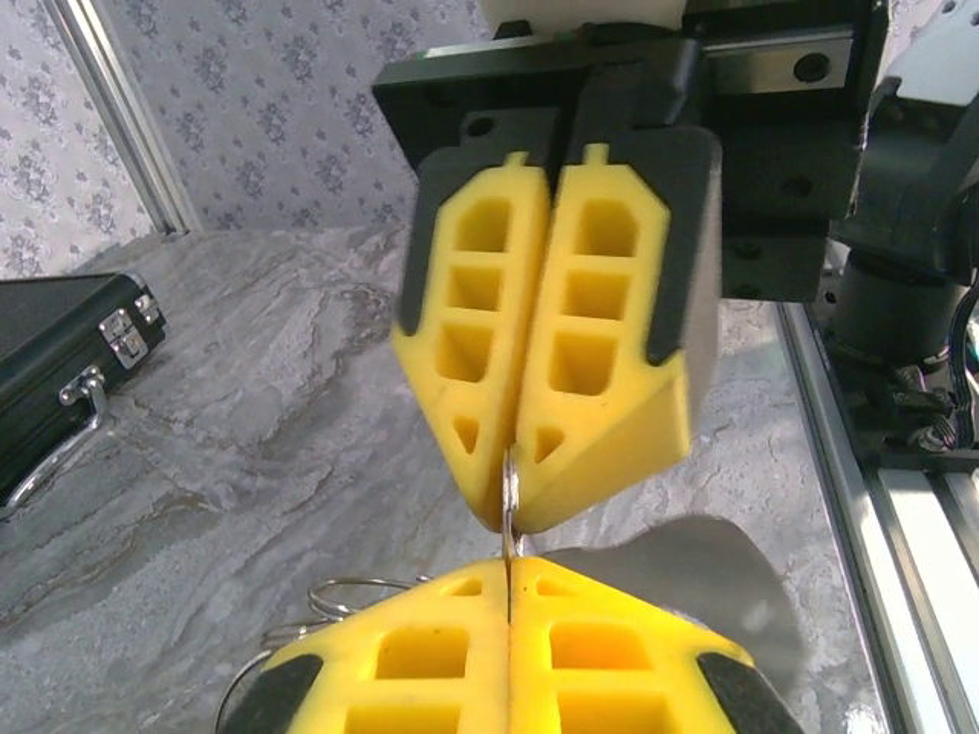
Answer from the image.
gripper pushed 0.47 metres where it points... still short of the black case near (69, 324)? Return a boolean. False
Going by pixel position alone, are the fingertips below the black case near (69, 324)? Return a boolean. True.
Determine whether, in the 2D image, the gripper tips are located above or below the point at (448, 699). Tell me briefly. The gripper tips appear above the point at (448, 699) in the 2D image.
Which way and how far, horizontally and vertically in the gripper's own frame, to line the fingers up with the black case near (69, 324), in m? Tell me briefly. It's 0.301 metres to the left and 0.079 metres down.
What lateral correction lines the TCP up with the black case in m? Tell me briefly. Estimate: 0.301 metres to the left.
